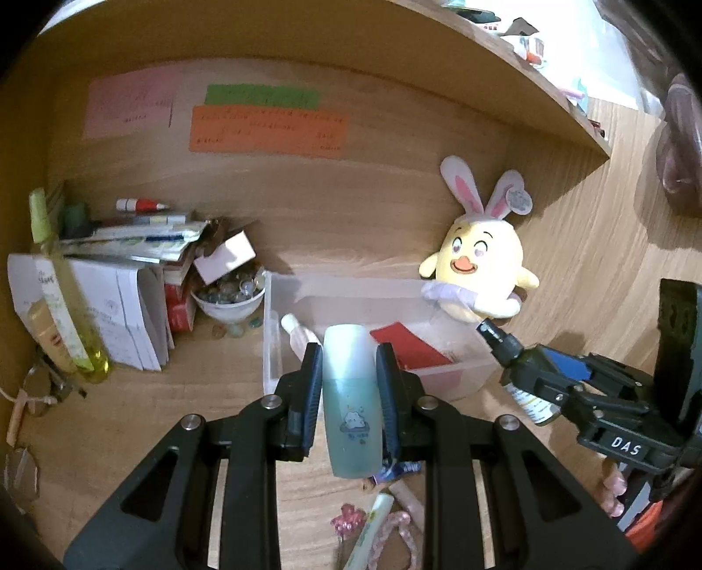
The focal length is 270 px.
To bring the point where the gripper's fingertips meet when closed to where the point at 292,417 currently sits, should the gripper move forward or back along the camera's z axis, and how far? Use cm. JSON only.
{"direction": "back", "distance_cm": 5.7}

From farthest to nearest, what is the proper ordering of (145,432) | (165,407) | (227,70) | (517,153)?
(517,153), (227,70), (165,407), (145,432)

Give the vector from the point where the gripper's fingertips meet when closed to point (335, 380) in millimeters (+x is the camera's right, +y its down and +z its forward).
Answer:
(-6, 7, -20)

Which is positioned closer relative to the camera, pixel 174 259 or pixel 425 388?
pixel 174 259

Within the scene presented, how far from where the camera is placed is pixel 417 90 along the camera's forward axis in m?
0.314

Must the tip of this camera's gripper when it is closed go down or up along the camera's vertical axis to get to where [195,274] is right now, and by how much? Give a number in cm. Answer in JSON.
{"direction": "up", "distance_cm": 4.6}

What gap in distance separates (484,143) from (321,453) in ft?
1.710

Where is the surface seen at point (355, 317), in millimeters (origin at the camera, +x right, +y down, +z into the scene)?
(6, 48, 378)

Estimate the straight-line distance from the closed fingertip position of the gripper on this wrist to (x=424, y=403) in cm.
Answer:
5.9

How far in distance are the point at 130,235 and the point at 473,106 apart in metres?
0.500

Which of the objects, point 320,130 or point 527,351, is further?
point 320,130

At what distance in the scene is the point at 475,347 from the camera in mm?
313

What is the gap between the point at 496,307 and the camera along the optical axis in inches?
13.69

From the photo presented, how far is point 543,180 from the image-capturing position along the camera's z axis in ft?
1.137

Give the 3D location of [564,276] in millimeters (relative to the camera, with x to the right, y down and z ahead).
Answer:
(341, -11, 331)

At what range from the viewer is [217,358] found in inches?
11.11

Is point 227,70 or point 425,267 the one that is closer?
point 227,70

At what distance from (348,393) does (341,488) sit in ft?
0.510

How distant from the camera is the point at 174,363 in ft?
0.840

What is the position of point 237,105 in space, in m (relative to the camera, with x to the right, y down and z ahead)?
(-0.141, -0.223, 0.260)

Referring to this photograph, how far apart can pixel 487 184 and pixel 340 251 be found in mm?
309

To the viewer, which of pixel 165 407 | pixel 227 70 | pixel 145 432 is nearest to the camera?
pixel 145 432

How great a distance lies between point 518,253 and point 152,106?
1.842 feet

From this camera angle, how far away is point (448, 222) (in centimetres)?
46.4

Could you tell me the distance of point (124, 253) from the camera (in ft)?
0.625

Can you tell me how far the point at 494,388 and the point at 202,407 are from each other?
0.359 metres

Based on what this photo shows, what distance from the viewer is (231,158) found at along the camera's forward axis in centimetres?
29.6
